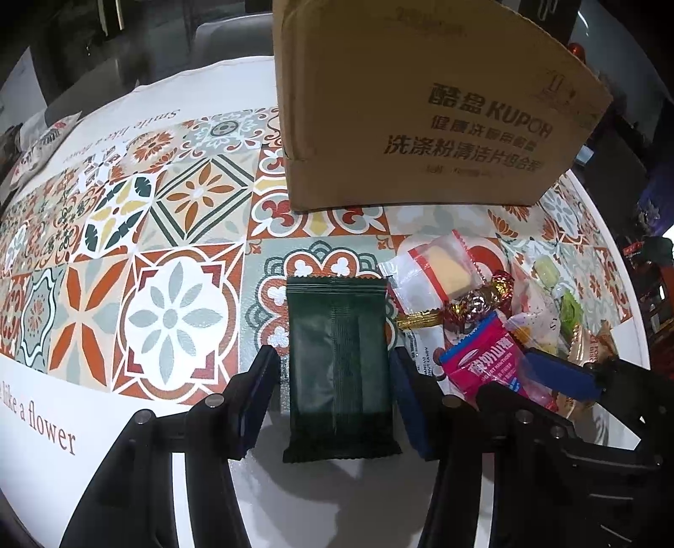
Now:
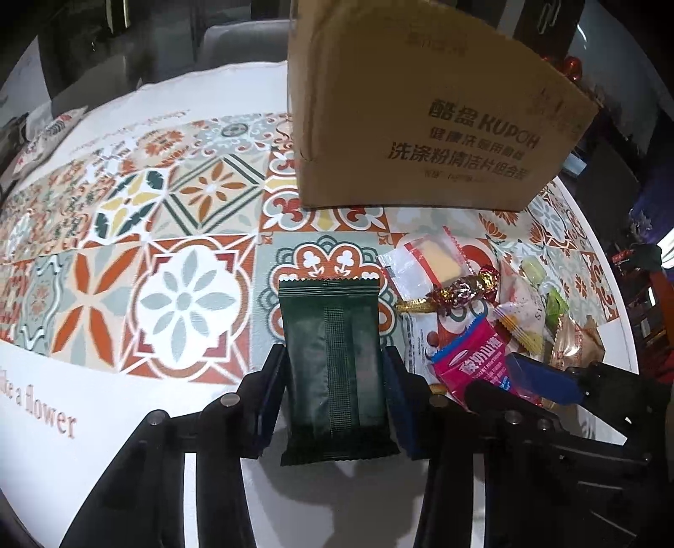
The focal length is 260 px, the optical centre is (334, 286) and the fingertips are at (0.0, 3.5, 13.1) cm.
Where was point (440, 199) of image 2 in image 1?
[445, 196]
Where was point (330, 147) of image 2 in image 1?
[318, 145]
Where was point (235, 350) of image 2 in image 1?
[222, 371]
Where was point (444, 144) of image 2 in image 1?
[448, 135]
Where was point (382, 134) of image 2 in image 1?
[376, 126]
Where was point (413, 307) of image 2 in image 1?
[416, 321]
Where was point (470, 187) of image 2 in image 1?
[478, 182]
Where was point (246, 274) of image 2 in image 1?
[233, 287]
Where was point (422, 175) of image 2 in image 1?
[424, 170]
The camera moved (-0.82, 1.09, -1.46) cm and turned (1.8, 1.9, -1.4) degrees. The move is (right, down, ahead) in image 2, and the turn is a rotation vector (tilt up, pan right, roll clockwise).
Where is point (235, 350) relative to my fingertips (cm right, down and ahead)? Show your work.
Match in image 1: (222, 371)
Lens distortion: too large to triangulate
Depth by eye ≈ 12.9 cm
Right of the camera ≈ -5.3 cm
Down from the camera ≈ 3.4 cm
From the fingertips = (right, down, depth) − fingertips = (-5.3, 3.4, 12.9) − (0.0, 3.5, 13.1) = (-5.3, -0.1, -0.2) cm
Between the fingers? no
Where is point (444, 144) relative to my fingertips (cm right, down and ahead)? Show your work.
Match in image 1: (448, 135)
Lens distortion: too large to triangulate
Depth by eye ≈ 13.3 cm
Right of the camera ≈ 6.9 cm
Down from the camera ≈ -8.8 cm
From the fingertips = (right, down, depth) − fingertips = (6.9, -8.8, 13.3) − (0.0, 3.5, 13.1) = (6.9, -12.3, 0.2) cm
Between the fingers? no
